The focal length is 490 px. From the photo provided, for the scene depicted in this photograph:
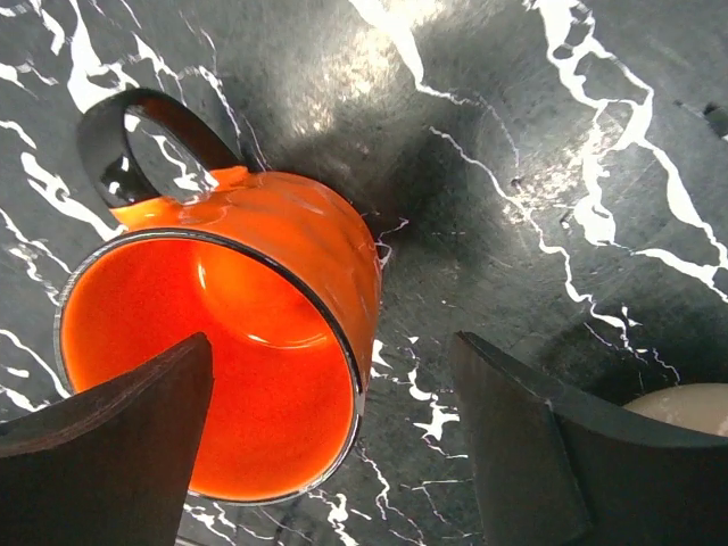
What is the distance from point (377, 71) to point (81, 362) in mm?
135

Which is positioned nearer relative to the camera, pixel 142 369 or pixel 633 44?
pixel 142 369

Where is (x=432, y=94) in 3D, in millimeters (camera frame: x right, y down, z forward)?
(24, -63, 176)

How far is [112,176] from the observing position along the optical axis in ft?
0.41

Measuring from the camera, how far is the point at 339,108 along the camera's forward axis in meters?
0.18

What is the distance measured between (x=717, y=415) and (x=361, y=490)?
0.530 ft

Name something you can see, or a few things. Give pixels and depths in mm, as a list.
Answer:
- orange cup (231, 341): 197 mm

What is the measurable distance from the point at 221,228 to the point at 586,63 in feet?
0.43

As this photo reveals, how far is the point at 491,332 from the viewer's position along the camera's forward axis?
0.21 metres

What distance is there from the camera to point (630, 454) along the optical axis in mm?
60

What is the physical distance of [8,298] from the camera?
0.769 feet

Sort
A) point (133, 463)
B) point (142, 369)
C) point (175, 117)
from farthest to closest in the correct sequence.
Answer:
point (175, 117) > point (142, 369) > point (133, 463)

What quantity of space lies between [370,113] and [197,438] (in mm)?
124

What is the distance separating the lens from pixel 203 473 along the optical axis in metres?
0.15

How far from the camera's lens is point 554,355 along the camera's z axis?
210mm

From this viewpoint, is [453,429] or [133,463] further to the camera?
[453,429]

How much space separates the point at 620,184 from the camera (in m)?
0.18

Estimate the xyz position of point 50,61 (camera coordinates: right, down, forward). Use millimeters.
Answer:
(-123, -83, 186)
